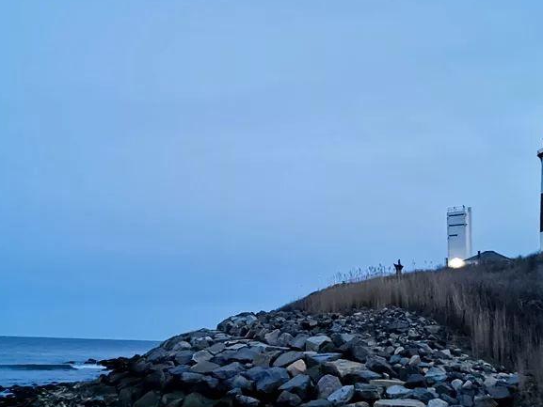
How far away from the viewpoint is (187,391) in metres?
11.3

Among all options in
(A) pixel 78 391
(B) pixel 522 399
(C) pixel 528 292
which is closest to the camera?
(B) pixel 522 399

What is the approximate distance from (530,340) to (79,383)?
18852mm

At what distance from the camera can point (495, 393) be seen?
322 inches

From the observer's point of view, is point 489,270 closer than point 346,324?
No

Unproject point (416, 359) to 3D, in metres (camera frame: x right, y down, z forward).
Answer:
(2.60, 2.81, 9.94)

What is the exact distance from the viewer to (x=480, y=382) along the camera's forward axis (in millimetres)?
8900

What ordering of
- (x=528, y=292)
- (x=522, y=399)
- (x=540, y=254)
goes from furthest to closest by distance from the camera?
1. (x=540, y=254)
2. (x=528, y=292)
3. (x=522, y=399)

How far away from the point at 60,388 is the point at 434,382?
15.9m

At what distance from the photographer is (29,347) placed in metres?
75.9

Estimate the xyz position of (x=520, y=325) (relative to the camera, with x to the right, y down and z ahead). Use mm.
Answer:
(4927, 2426, 10985)

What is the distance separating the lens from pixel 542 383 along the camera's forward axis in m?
8.23

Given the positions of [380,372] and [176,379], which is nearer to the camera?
[380,372]

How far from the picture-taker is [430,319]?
12.9 meters

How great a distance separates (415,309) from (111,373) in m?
10.2

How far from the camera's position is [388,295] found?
584 inches

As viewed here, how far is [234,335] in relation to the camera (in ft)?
53.6

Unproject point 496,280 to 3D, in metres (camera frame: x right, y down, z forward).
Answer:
(6.15, 2.12, 15.21)

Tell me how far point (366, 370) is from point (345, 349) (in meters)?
1.26

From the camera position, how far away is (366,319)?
1370cm

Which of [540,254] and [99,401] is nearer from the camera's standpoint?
[99,401]

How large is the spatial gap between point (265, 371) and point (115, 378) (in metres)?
8.29

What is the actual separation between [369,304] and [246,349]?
4231mm
